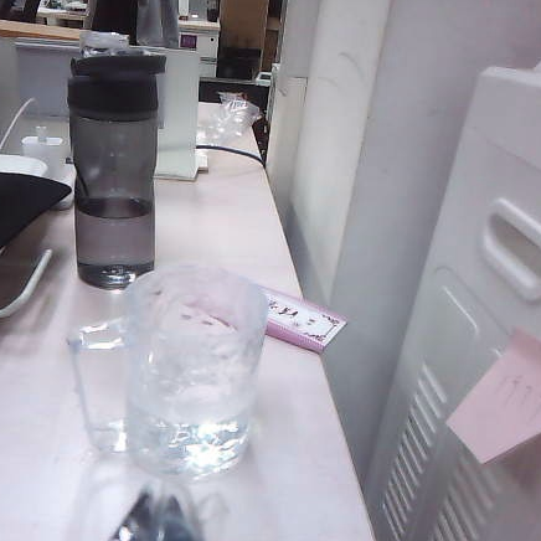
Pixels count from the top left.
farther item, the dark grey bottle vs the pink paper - The dark grey bottle.
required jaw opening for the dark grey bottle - 6.4 cm.
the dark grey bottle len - 19.4 cm.
